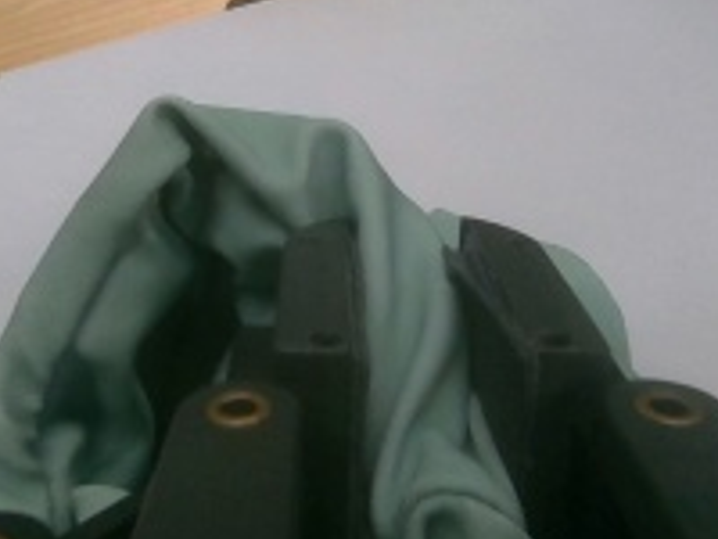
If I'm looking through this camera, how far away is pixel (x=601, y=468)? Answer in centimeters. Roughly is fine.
7 centimeters
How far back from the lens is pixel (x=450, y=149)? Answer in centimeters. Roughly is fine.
33 centimeters
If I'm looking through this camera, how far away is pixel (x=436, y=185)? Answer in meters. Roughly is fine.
0.31 meters
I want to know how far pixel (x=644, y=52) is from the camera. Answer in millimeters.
395 millimeters
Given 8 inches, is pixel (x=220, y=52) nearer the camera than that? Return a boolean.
false
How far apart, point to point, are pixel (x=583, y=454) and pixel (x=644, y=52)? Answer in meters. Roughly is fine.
0.37 meters
